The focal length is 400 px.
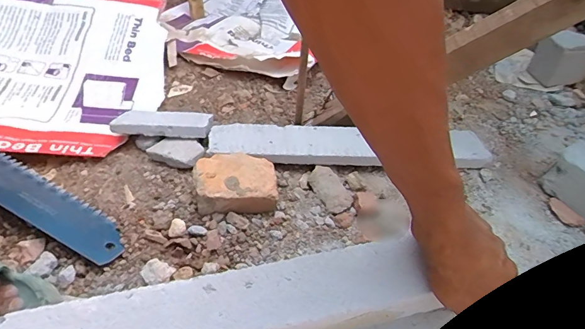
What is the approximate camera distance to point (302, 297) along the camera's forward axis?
1.032ft

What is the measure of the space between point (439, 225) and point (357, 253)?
8.7cm

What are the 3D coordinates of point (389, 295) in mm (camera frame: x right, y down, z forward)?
(80, 107, 324)

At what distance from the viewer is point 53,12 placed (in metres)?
0.809

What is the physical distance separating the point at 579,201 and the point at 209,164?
53.1 centimetres

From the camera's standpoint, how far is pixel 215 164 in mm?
557

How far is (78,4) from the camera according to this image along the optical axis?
32.16 inches

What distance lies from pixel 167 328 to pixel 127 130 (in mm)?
400

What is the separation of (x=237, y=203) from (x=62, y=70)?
459 mm

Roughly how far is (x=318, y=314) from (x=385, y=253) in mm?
79

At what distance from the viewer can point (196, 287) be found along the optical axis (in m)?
0.313

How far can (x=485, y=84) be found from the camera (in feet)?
2.670

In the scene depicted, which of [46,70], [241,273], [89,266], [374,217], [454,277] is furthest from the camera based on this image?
[46,70]

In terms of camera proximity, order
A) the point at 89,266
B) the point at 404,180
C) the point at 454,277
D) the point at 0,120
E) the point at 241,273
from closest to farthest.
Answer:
the point at 404,180
the point at 454,277
the point at 241,273
the point at 89,266
the point at 0,120

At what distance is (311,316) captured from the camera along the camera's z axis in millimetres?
307

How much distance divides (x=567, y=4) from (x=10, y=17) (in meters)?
0.926

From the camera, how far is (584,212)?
1.814 ft

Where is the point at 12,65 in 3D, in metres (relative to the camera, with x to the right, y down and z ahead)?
(-0.491, -0.175, 0.746)

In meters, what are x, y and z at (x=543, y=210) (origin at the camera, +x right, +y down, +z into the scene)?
(0.370, 0.067, 0.567)

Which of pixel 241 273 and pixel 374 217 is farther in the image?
pixel 374 217

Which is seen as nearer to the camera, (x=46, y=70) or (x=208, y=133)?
(x=208, y=133)

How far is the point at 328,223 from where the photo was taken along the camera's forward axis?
0.561m

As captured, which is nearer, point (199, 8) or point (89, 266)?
point (89, 266)
